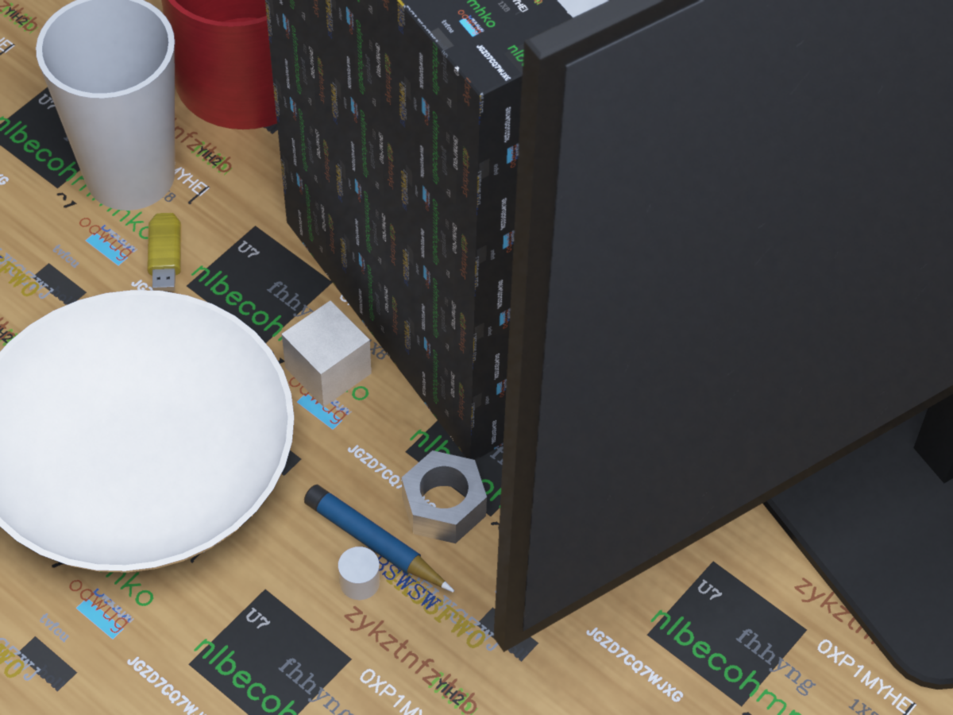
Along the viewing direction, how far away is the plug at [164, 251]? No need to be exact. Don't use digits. Forty-six inches
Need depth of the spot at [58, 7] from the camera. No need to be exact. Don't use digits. Fifty-one inches
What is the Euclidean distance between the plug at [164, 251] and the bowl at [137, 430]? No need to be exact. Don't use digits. Four inches
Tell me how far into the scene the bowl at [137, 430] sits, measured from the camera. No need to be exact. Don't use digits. Forty-four inches
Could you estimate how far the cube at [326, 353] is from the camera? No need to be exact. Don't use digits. Forty-four inches
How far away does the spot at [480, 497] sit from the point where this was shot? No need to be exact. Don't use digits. Forty-three inches
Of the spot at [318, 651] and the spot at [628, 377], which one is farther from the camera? The spot at [318, 651]
